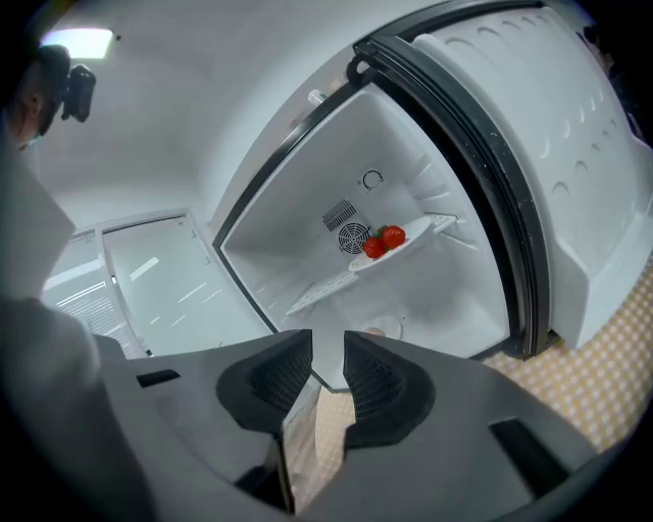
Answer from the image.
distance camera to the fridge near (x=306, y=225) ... 0.429 m
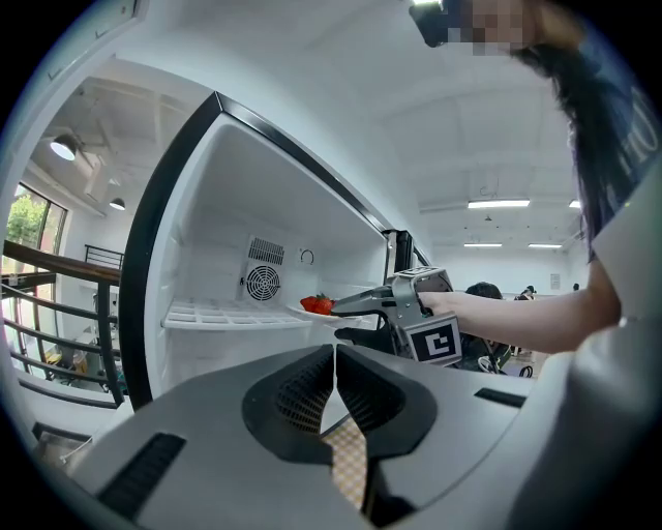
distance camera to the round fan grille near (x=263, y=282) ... 0.338 m
